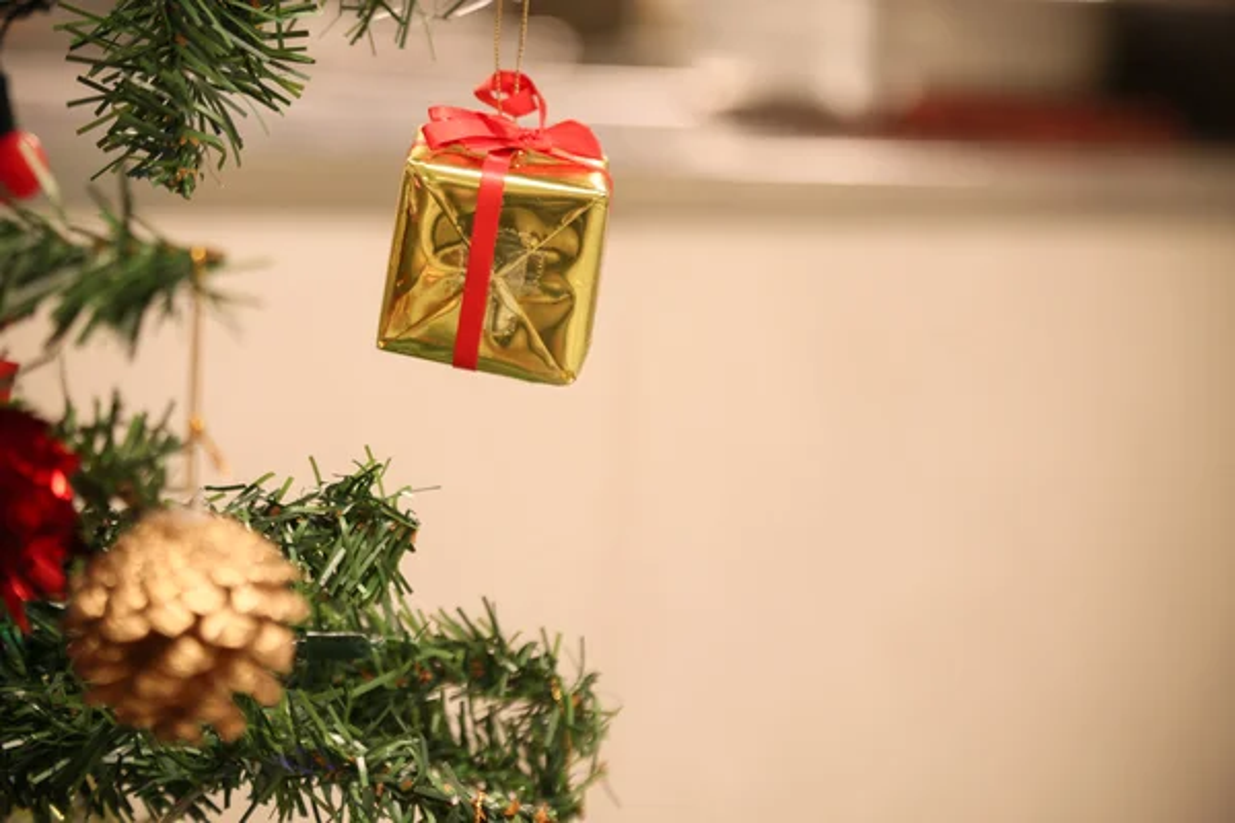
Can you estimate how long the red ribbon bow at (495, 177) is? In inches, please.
2.5 in.
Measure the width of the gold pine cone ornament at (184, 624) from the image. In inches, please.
1.8 in.
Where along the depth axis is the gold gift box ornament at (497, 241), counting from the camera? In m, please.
0.391 m.
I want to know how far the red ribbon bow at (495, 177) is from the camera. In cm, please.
38.8 cm.
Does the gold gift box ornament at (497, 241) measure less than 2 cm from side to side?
Nope.
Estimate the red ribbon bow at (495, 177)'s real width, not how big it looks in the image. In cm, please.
3.8 cm.
